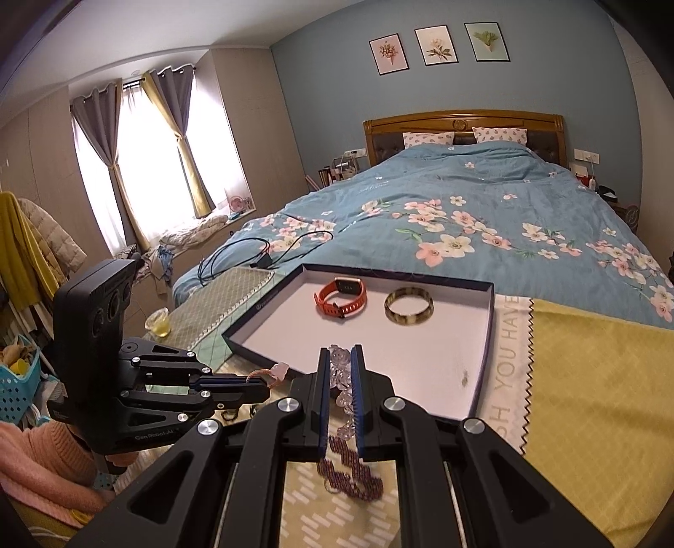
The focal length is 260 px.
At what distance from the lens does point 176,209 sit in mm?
2124

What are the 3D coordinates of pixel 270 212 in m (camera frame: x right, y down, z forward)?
(-0.723, -0.846, 2.604)

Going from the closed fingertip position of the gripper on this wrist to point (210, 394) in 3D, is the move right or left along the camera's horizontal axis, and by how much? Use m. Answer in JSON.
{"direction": "left", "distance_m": 0.090}

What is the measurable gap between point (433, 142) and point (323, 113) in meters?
1.299

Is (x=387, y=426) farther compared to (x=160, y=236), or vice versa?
(x=160, y=236)

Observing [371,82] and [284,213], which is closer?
[284,213]

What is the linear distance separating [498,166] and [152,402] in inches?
70.16

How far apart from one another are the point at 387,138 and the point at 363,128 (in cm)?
33.1

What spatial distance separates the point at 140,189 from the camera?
173.2 centimetres

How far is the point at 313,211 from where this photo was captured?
1.194 meters

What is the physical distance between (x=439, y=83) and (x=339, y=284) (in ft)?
7.359

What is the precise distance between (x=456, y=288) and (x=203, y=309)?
16.99 inches

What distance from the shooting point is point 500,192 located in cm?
90.9

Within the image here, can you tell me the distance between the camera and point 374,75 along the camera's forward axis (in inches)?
68.96

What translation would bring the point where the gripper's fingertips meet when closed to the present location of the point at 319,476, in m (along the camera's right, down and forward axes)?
(-0.017, 0.114, 0.044)

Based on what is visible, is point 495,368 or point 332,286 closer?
point 495,368

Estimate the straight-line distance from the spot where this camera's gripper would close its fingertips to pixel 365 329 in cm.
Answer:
18.2

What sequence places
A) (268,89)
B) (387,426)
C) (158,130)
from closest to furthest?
(387,426)
(158,130)
(268,89)

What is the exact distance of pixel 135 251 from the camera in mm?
1663

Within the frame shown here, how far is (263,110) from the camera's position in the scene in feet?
7.205

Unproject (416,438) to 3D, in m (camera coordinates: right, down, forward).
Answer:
(0.022, 0.041, 0.063)

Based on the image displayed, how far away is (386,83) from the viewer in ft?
5.746

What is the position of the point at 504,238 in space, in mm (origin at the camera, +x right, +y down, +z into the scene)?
(444, -142, 578)

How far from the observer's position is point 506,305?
0.273 m

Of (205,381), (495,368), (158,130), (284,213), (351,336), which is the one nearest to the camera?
(205,381)

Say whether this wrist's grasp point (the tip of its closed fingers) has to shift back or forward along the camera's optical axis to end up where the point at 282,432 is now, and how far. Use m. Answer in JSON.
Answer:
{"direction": "back", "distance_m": 0.060}

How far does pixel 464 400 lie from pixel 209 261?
1.060 m
